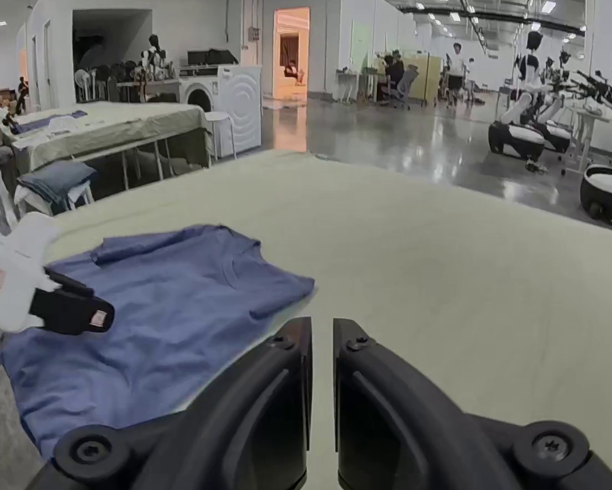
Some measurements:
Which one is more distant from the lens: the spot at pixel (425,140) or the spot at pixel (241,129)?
the spot at pixel (425,140)
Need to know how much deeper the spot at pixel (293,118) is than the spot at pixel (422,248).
4.23 m
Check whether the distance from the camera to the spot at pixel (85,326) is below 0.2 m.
no
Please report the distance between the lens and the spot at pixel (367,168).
1.10 m
